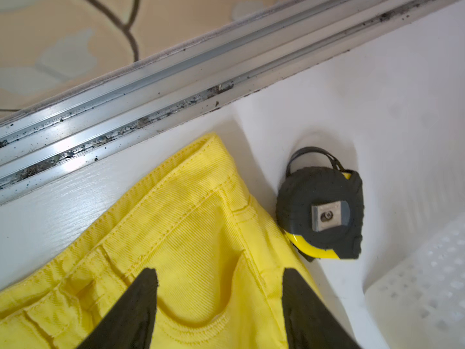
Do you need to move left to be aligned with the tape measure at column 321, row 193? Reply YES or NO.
NO
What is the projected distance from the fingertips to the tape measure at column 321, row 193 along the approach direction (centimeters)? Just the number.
7.7
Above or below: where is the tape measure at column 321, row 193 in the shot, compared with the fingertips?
above
